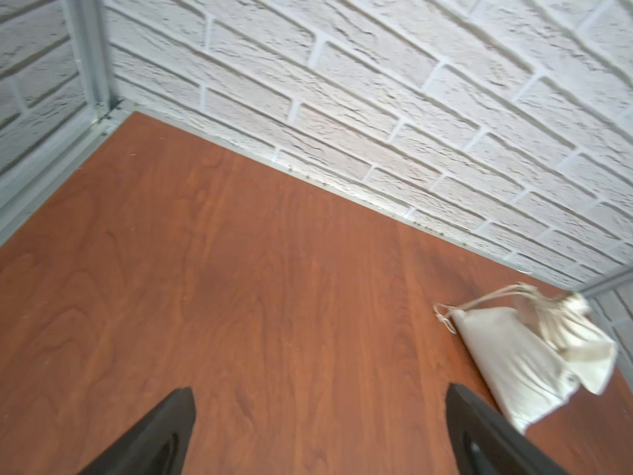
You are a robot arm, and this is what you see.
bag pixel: x=523, y=361
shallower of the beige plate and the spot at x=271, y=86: no beige plate visible
